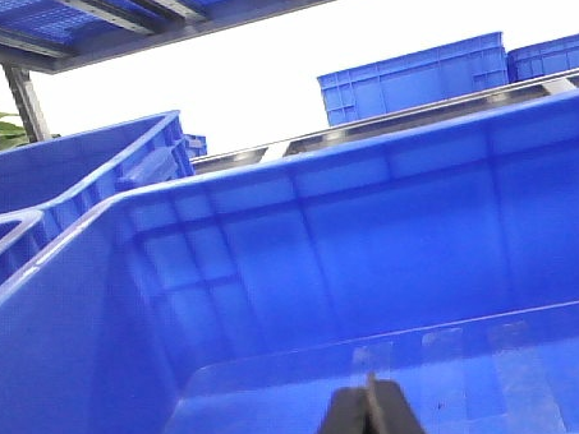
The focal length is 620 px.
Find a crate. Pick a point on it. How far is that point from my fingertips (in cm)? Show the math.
Where the fingertips would meet: at (367, 430), depth ~ 11.7 cm
Crate: at (465, 67), depth ~ 126.4 cm
Forward = object depth - fingertip depth = 126.4 - 11.7 = 114.7 cm
Right of the fingertips ~ 20.5 cm
Down from the fingertips ~ -42.3 cm
Distance = sqrt(forward**2 + right**2 + down**2) = sqrt(114.7**2 + 20.5**2 + (-42.3)**2) = 124.0 cm
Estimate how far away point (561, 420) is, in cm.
36.7
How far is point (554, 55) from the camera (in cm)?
147.3
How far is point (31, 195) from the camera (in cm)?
79.2
